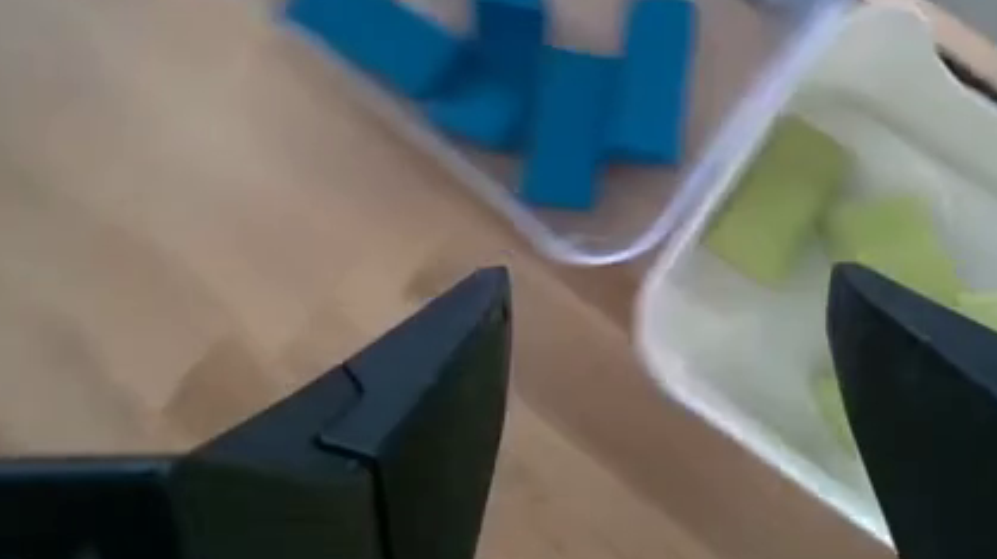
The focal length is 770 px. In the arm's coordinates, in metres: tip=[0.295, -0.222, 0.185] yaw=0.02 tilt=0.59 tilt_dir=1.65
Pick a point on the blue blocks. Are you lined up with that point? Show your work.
Blue blocks: at (541, 93)
Going straight down, the gripper lands at: (658, 321)
Error right in the picture: about -0.041 m
Error up in the picture: about 0.088 m
Picture right, in the arm's axes = (cos(yaw), sin(yaw)) = (cos(0.02), sin(0.02)) = (1.000, 0.020)
Picture up, in the arm's axes = (-sin(yaw), cos(yaw)) = (-0.020, 1.000)
Move = error right * picture right + error up * picture up = -0.041 * (1.000, 0.020) + 0.088 * (-0.020, 1.000) = (-0.043, 0.087) m
New position = tip + move = (0.295, -0.222) + (-0.043, 0.087) = (0.252, -0.135) m
Length of the move = sqrt((-0.043)^2 + 0.087^2) = 0.097 m
Lined up (within 0.02 m)? 0.097 >= 0.02, so no
